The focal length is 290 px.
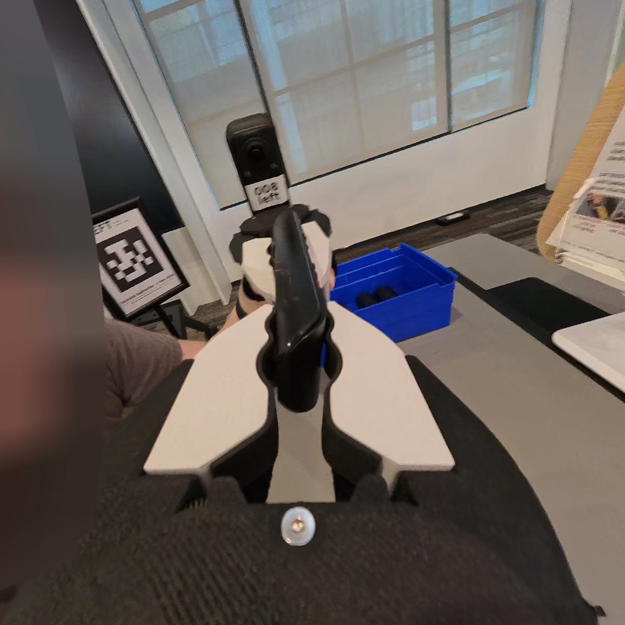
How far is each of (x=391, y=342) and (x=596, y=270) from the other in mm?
370

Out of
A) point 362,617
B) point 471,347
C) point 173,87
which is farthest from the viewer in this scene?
point 173,87

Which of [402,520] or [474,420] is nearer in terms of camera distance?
[402,520]

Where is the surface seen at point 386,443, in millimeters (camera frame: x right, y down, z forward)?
(17, 31, 68)

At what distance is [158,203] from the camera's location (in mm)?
1342

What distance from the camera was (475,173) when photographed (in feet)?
9.565

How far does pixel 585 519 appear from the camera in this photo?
26.4 centimetres

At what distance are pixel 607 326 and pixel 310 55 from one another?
114.00 inches

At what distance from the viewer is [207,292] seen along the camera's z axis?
2.901 m

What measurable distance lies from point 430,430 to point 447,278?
1.601 ft

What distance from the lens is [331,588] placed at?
0.136ft

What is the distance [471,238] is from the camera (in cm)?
82.2

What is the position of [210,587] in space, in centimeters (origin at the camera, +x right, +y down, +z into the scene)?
(-1.5, 4.1, 4.1)

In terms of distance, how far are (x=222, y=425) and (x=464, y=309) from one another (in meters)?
0.589

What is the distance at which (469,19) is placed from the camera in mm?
2439

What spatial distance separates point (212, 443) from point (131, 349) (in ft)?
1.304

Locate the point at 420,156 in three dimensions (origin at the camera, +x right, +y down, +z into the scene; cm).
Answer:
(99.0, -143.1, 278.8)

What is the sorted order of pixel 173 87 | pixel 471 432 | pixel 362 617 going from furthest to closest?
pixel 173 87 > pixel 471 432 > pixel 362 617

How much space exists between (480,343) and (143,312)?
0.947m

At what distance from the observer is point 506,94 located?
270.0 centimetres

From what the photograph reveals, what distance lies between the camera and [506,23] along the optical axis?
2476 millimetres

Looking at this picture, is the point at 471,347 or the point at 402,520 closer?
the point at 402,520

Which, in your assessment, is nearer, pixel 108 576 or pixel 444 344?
pixel 108 576
